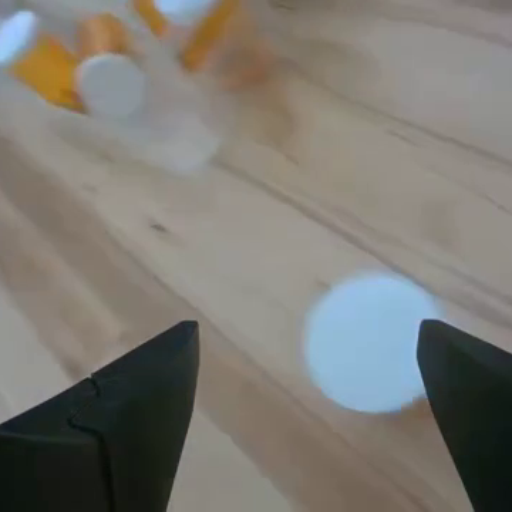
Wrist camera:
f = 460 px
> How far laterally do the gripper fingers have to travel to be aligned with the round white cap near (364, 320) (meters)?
0.021 m right.
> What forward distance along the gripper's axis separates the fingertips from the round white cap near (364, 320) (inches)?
1.5 in.
